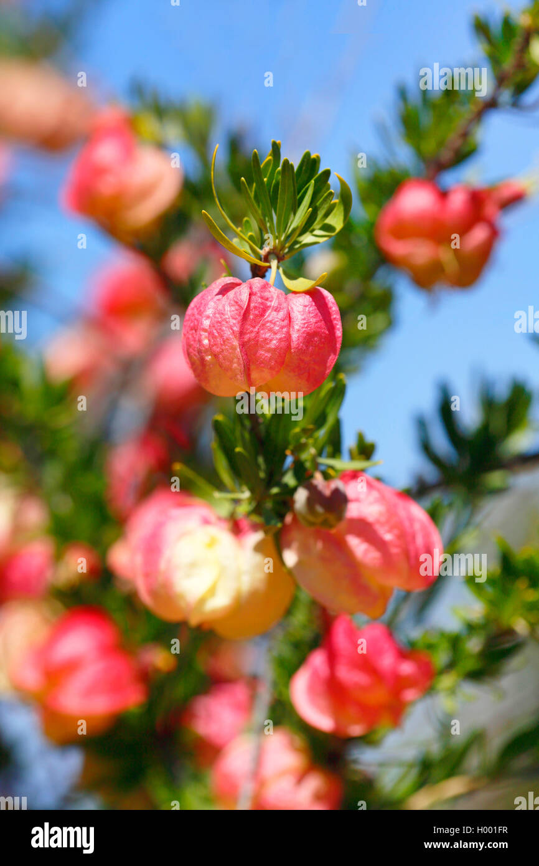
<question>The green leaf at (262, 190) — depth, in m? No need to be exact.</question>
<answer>0.15</answer>
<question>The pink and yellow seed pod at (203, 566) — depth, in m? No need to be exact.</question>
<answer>0.17</answer>
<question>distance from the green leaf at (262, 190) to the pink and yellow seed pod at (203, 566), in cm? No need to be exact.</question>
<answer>7</answer>
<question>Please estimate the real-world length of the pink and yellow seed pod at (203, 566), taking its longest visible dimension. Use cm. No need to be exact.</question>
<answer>3</answer>
